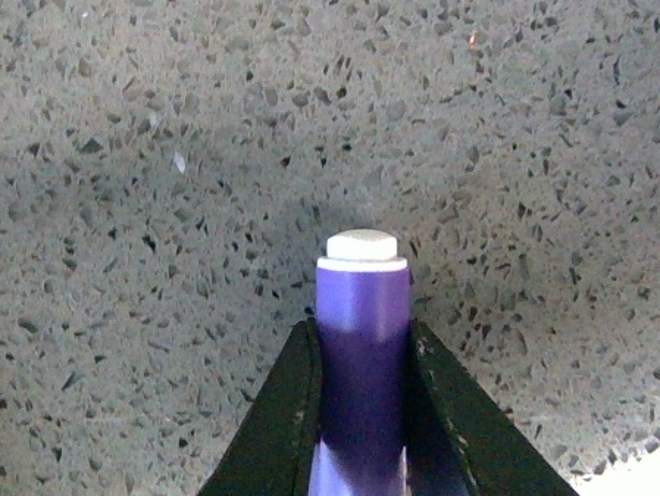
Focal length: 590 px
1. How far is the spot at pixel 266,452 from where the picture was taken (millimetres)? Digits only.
68
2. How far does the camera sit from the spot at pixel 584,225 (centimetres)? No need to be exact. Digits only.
11
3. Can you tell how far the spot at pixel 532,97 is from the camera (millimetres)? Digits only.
108
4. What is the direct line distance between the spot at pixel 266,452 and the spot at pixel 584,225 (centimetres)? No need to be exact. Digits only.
7
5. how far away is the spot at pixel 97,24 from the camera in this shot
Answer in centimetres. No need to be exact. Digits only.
11
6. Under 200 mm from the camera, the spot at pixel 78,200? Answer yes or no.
Yes.
